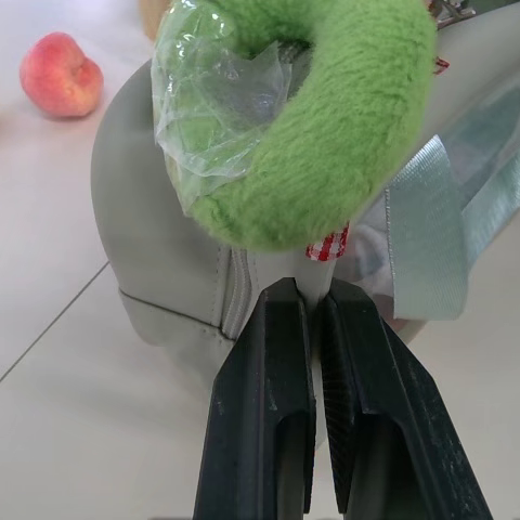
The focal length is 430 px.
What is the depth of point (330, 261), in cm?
8.4
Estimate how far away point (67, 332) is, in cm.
23.6
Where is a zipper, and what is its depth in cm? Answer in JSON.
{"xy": [241, 298], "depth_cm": 11.7}
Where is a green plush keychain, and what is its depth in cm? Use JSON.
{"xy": [270, 181], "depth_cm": 6.1}
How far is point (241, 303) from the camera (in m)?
0.118
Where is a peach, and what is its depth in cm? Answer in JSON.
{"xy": [60, 80], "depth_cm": 32.2}
